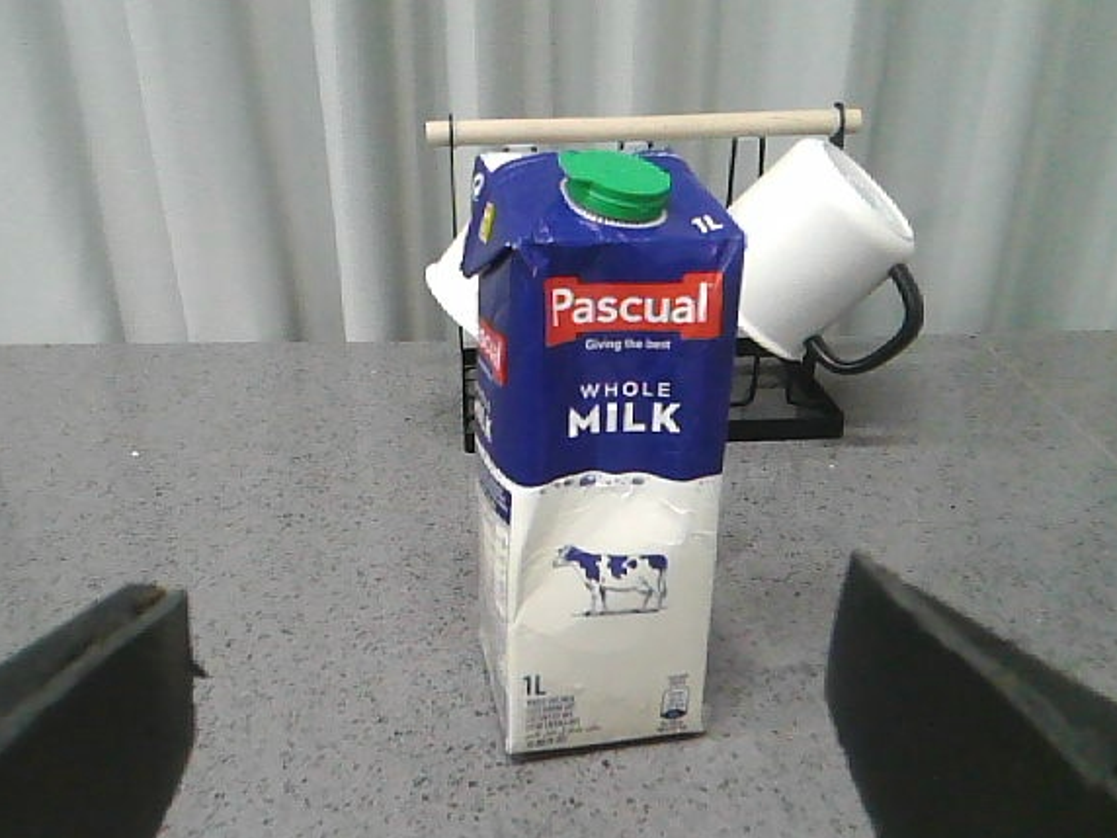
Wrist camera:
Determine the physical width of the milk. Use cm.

7.9

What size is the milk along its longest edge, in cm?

20.1

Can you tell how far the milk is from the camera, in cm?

28.2

